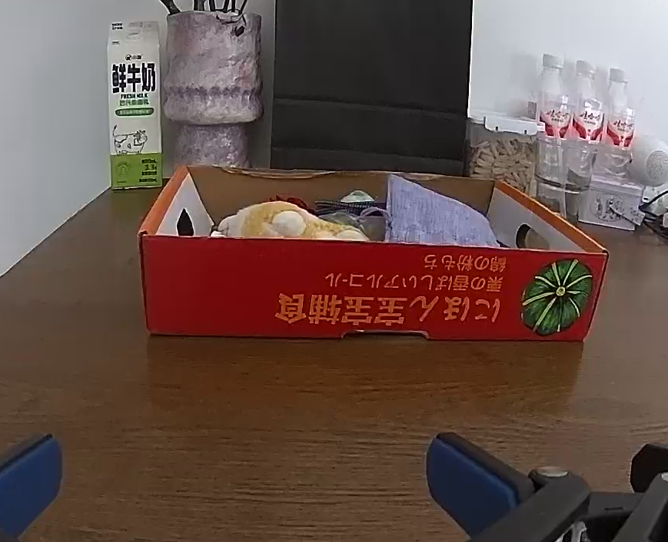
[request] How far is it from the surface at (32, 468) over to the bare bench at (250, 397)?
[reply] That's roughly 21.6 cm.
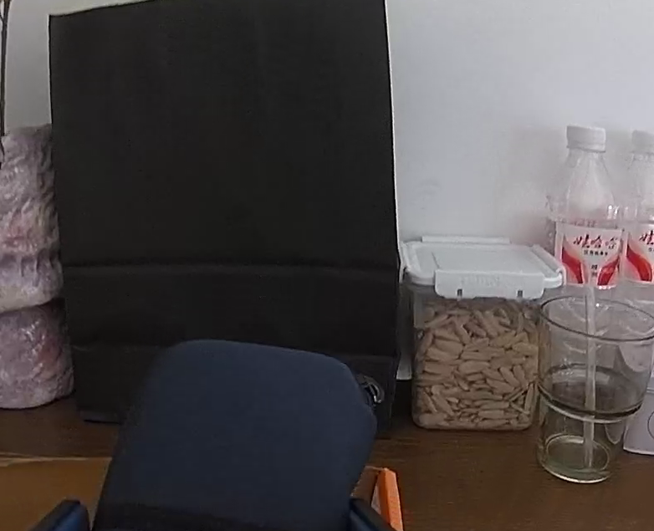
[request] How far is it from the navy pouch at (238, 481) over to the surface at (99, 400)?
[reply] That's roughly 40.4 cm.
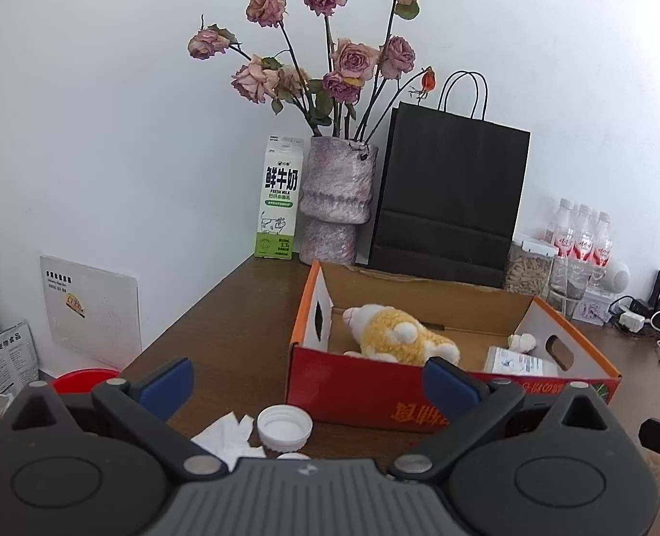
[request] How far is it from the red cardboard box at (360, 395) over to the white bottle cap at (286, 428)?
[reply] That's roughly 6.4 cm.
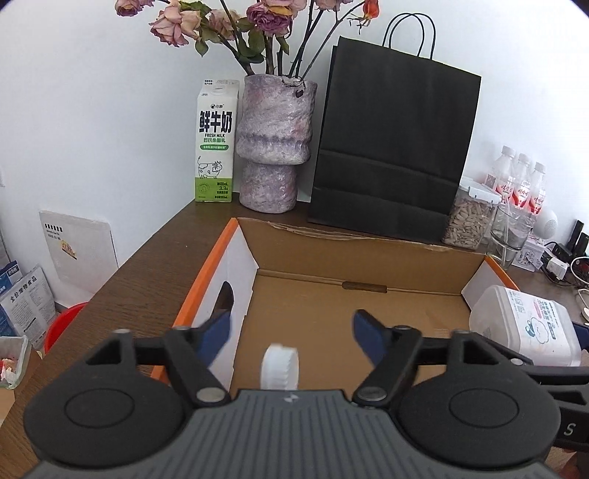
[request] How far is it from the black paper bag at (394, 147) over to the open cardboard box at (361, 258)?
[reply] That's roughly 22.3 cm.
